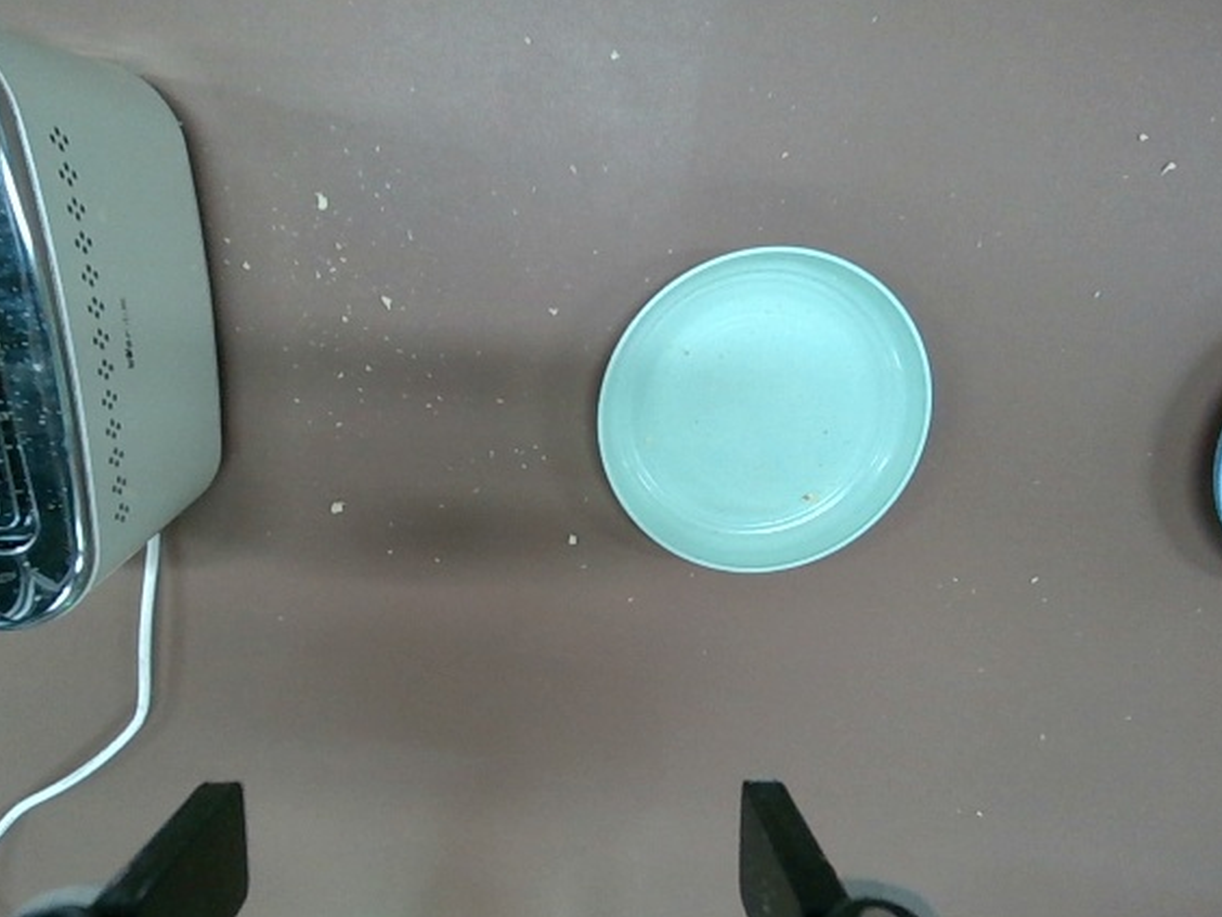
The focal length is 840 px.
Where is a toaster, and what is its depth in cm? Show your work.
Location: (33, 373)
Edge pixels: (34, 44), (34, 623)
Apparent size = 623 - 44 = 579 px
Actual size ≈ 23.8 cm
Distance from the camera = focal length × actual size / apparent size = 840 × 23.8 / 579 = 34.5 cm
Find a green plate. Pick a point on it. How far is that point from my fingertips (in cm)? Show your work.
Where the fingertips would meet: at (495, 799), depth ≈ 16.4 cm
Green plate: at (765, 395), depth ≈ 51.3 cm
Ahead = object depth - fingertip depth = 51.3 - 16.4 = 34.9 cm
Right of the fingertips ≈ 14.3 cm
Down from the fingertips ≈ -11.5 cm
Distance = √(ahead² + right² + down²) = √(34.9² + 14.3² + (-11.5)²) = 39.4 cm
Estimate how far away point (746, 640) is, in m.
0.573
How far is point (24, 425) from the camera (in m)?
0.330
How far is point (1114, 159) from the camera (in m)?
0.477
